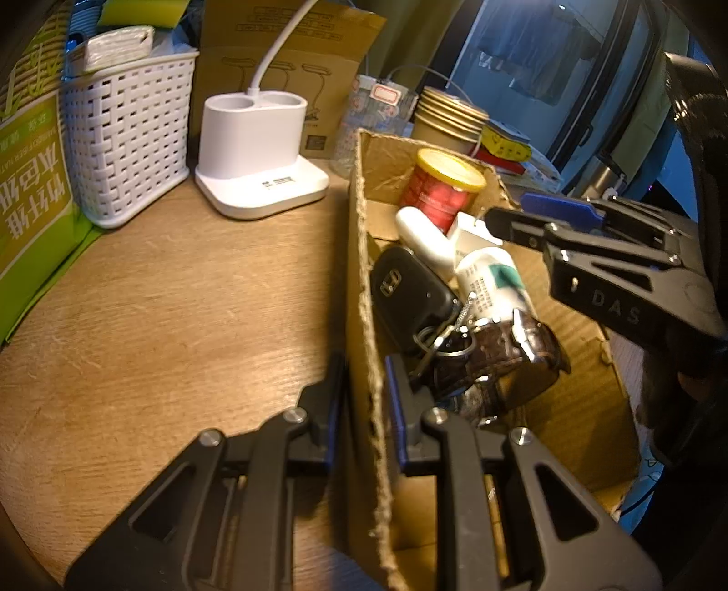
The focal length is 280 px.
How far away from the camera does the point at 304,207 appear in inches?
8.39

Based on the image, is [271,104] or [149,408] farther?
[271,104]

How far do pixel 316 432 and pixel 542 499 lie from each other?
0.212 feet

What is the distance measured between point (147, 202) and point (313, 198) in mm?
136

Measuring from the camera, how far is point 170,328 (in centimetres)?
11.9

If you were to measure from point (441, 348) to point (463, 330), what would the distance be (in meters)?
0.012

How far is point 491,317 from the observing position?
0.137m

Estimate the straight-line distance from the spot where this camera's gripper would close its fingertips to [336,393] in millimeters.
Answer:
39

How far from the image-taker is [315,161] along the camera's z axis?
273 mm

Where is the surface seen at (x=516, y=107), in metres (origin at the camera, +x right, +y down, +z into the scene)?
(1.050, -1.264, 1.363)

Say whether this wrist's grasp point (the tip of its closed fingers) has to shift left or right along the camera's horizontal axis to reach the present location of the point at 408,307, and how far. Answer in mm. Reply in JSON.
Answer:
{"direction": "right", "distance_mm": 21}

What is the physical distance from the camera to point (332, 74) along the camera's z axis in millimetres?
207

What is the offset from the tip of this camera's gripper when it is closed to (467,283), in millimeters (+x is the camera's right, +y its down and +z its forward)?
(64, -41, 30)

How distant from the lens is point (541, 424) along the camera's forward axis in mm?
126

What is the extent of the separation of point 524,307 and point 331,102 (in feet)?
0.827

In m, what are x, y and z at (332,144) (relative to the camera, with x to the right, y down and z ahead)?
(-0.031, -0.162, 0.271)

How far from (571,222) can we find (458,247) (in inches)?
3.18

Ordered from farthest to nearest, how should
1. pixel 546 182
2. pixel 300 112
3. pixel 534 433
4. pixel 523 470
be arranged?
pixel 546 182
pixel 300 112
pixel 534 433
pixel 523 470

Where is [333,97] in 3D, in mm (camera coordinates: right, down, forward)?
(-27, -197, 228)

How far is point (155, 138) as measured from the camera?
0.135 metres

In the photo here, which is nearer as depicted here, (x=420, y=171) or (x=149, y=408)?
(x=149, y=408)

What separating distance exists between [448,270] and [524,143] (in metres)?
0.447

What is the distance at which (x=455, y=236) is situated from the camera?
179 millimetres

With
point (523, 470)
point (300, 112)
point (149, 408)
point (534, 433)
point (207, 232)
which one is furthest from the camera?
point (300, 112)

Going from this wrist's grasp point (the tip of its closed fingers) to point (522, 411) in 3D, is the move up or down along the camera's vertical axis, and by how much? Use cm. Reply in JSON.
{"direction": "down", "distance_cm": 3.7}

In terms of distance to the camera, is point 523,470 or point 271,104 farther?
point 271,104

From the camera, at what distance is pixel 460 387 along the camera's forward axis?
0.332 feet
